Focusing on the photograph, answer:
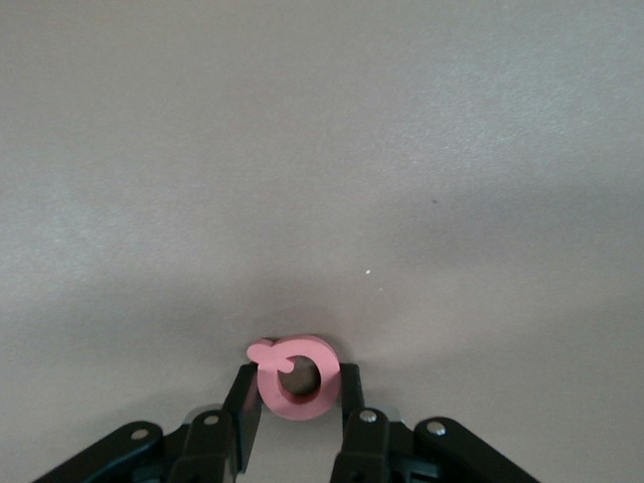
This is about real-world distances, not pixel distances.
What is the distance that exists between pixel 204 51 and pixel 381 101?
0.240 feet

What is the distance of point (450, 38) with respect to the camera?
0.495 ft

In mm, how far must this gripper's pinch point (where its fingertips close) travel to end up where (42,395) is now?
110

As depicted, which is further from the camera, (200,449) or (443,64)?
(443,64)

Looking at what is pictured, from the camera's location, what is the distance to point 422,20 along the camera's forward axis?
0.15 meters

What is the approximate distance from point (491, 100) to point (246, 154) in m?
0.10

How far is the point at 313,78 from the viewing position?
15.3 cm

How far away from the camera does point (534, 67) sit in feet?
0.49

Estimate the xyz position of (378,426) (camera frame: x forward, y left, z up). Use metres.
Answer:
(0.111, -0.016, -0.053)

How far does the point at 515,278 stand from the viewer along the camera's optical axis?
0.15 m

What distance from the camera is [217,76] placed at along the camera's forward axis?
0.507 ft

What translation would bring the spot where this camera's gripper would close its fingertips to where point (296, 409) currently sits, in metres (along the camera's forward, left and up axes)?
(-0.013, 0.000, -0.005)

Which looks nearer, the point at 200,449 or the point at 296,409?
the point at 200,449

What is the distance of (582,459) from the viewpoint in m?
0.16

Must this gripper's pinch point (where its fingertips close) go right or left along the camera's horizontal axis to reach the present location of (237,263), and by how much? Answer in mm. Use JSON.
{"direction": "left", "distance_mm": 24}

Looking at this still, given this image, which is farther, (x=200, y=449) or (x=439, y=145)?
(x=439, y=145)

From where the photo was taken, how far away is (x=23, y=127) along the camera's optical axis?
0.16 m

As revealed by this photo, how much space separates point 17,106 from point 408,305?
18.0 centimetres

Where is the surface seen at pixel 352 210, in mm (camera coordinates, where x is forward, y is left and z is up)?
(155, -11, 13)

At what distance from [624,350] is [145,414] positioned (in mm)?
199

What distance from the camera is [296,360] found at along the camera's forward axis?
0.515 feet

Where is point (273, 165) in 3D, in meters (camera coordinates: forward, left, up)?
(0.155, 0.020, 0.031)

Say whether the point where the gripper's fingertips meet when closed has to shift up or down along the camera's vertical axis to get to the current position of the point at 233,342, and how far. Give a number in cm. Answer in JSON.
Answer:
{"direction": "up", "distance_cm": 1.9}

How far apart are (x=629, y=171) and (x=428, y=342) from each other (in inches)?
4.09

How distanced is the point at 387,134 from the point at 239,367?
11.2 centimetres
